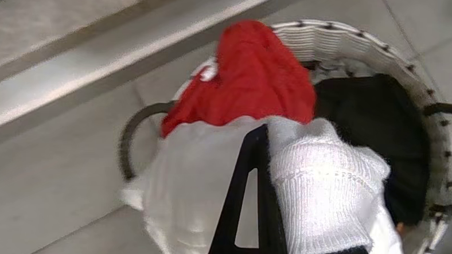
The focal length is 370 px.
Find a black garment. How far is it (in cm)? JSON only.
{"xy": [367, 106], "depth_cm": 48.0}
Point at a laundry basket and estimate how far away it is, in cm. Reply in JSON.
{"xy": [319, 40], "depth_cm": 51.7}
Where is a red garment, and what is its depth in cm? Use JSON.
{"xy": [260, 87], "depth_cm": 42.9}
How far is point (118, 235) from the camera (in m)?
0.78
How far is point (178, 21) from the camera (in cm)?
71.6
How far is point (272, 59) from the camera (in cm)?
43.3
